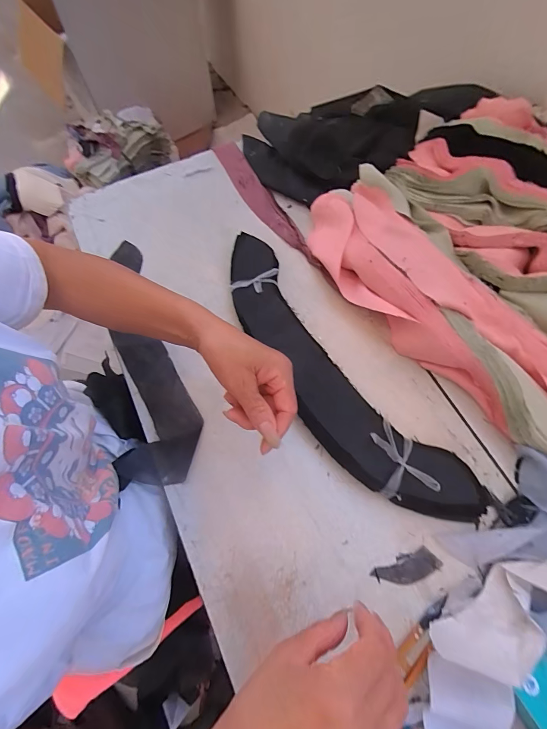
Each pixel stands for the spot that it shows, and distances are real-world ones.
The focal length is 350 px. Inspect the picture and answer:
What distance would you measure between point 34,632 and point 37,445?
0.348ft

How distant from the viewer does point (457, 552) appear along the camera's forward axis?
348 mm

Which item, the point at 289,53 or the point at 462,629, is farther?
the point at 289,53

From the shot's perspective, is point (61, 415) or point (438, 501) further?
point (438, 501)

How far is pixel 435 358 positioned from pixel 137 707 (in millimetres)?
777

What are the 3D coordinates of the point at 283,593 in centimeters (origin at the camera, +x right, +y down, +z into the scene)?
(1.0, 22.5, 34.2)

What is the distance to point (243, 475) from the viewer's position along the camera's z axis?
38.9 centimetres

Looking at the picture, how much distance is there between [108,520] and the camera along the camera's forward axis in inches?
11.04

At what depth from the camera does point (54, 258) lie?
332 mm

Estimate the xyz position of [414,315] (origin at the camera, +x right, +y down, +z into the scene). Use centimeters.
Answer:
(16.2, -5.7, 40.0)

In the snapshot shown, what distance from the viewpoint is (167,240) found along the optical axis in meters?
0.52

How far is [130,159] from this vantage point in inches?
37.45

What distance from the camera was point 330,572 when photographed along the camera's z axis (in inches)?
13.68

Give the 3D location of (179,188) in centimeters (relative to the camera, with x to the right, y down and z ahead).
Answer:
(-15.1, -28.2, 55.9)

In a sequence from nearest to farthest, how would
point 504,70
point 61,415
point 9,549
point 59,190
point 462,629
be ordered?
point 9,549 < point 61,415 < point 462,629 < point 504,70 < point 59,190

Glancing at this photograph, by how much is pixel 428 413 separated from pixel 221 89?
4.793ft

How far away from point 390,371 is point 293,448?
0.15m

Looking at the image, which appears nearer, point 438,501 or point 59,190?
point 438,501

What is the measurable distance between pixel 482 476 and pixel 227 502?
280 millimetres

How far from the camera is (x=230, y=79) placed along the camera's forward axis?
132.6 centimetres

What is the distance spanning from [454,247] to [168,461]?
1.455 feet

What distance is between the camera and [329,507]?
1.222 ft

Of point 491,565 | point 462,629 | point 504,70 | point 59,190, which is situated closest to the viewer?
point 462,629
